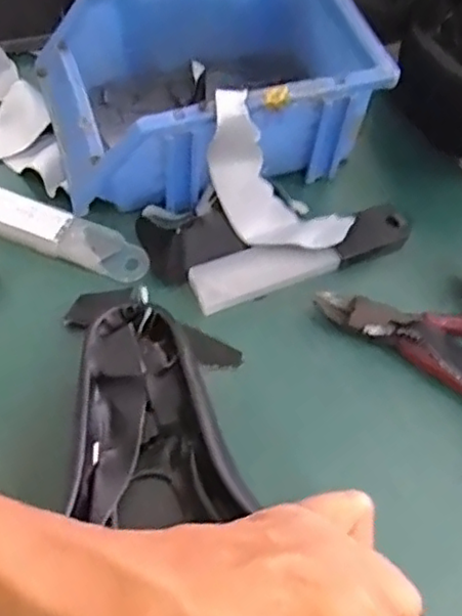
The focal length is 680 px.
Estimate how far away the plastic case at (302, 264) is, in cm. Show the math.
Edges: (194, 294), (407, 220)
Physical size ≈ 12.4 cm
Size in pixels = √((407 − 194)² + (294 − 220)²) = 225 px
Distance from the camera = focal length × physical size ÷ size in pixels = 680 × 12.4 ÷ 225 = 37.5 cm
